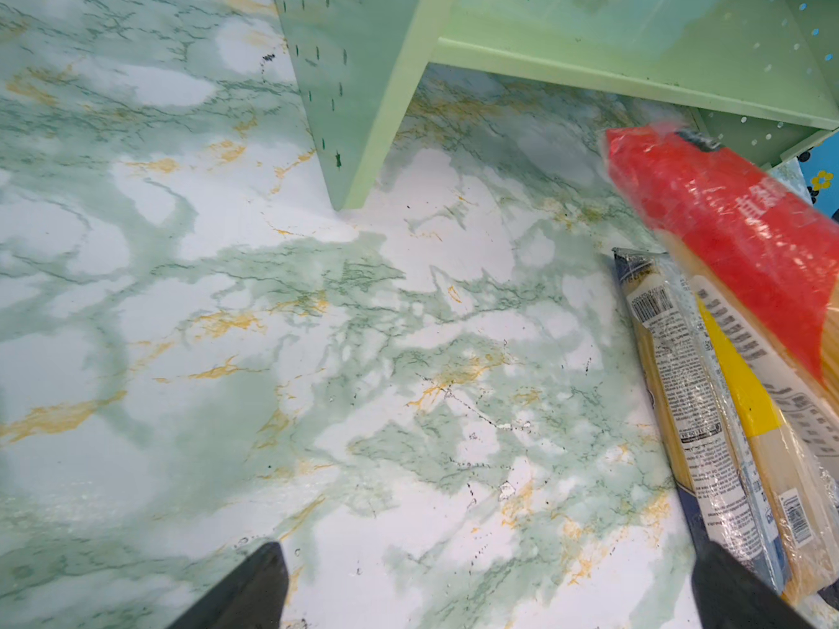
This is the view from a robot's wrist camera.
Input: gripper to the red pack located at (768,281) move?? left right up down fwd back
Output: 124 millimeters to the right, then 24 millimeters up, then 106 millimeters forward
